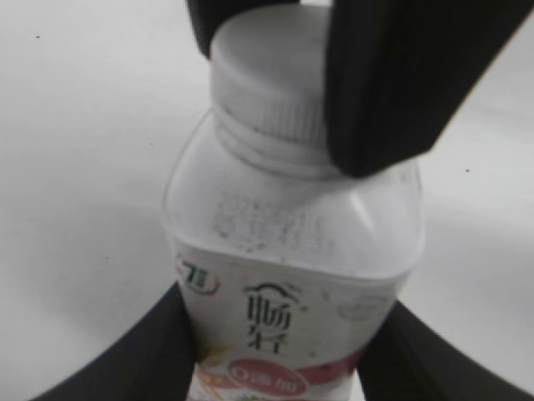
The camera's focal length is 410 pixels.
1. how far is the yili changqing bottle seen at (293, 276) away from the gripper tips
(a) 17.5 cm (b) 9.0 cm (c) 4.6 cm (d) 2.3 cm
c
